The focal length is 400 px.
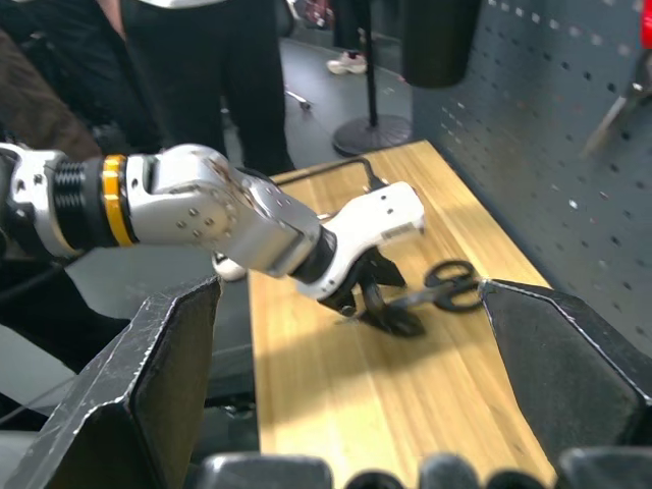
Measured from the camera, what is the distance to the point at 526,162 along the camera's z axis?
38.8 cm

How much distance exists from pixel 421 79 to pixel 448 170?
0.707ft

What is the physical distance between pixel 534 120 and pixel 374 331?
24.0 cm

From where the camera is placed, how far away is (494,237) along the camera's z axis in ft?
1.46

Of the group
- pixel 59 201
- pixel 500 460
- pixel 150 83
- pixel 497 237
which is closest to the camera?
pixel 59 201

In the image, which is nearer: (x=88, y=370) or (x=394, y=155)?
(x=88, y=370)

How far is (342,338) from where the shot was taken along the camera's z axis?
0.38 meters

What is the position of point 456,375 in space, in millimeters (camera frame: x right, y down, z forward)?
(111, 108, 332)

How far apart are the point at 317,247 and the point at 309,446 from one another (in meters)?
0.15

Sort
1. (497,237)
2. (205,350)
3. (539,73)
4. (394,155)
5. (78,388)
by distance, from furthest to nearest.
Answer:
(394,155) → (497,237) → (539,73) → (205,350) → (78,388)

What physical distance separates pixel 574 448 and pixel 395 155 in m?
0.57

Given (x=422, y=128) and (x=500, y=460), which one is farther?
(x=422, y=128)

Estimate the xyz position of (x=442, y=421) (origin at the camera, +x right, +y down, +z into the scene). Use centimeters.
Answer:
(9.2, 13.5, 30.6)

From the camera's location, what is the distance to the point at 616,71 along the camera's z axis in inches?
10.46

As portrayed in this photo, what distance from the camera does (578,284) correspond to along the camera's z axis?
34.7cm

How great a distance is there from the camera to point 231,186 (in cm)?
26.5

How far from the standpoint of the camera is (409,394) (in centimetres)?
32.6

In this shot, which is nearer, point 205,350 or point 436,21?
point 205,350

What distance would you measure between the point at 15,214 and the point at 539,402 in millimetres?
273

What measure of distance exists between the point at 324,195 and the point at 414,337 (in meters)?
0.26

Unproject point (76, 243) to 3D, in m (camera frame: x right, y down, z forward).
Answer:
(-0.155, 0.000, 0.251)

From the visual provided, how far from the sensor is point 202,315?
90 mm

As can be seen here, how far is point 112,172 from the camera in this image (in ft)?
0.80
